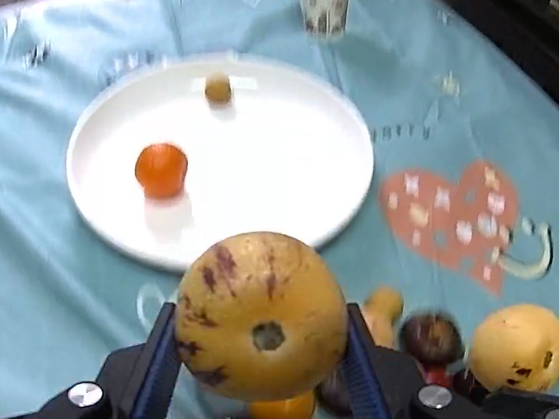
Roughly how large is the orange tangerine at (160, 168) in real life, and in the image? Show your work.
Real size: about 4.4 cm
Edge pixels: (160, 143), (160, 201)
Size in the image = 201 - 143 = 58 px
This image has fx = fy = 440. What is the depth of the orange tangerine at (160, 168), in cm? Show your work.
Distance from the camera = focal length * real size / size in the image = 440 * 4.4 / 58 = 33.4 cm
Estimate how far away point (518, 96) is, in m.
0.458
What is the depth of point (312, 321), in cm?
9.9
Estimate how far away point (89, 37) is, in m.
0.504
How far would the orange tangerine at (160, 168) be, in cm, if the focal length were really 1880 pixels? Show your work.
Distance from the camera = focal length * real size / size in the image = 1880 * 4.4 / 58 = 142.6 cm
